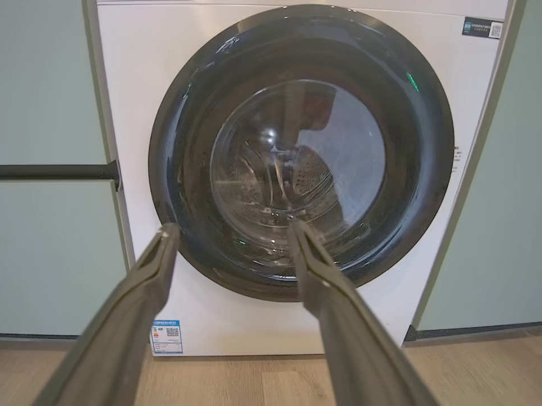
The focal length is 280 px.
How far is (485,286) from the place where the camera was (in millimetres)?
673

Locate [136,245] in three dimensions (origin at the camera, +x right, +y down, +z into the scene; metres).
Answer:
(-0.249, 0.080, 0.494)

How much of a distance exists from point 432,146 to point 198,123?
36.9cm

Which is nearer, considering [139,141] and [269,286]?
[139,141]

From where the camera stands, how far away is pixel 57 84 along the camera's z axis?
0.369 m

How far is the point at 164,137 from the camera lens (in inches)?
15.53

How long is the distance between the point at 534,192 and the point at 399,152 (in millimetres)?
344

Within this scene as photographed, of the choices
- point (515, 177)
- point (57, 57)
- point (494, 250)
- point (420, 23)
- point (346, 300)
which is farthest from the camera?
point (494, 250)

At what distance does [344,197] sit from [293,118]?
0.174 m

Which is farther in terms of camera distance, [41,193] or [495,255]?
[495,255]

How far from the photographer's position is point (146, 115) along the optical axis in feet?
1.310

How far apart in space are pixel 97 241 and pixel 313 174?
420 millimetres

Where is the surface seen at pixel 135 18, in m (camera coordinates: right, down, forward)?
(-0.183, -0.251, 0.346)

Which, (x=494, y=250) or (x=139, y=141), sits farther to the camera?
(x=494, y=250)

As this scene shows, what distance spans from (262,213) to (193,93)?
246mm

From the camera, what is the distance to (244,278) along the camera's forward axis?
51.6cm

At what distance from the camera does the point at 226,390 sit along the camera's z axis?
0.600 metres

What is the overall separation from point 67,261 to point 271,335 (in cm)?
45.7

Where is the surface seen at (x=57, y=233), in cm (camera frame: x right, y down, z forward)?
(-39.6, 5.7, 47.3)

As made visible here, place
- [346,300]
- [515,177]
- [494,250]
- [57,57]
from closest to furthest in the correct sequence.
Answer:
[346,300] < [57,57] < [515,177] < [494,250]

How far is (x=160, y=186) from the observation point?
0.423 m

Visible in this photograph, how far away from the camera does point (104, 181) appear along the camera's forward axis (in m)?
0.442

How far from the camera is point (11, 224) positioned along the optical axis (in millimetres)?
453
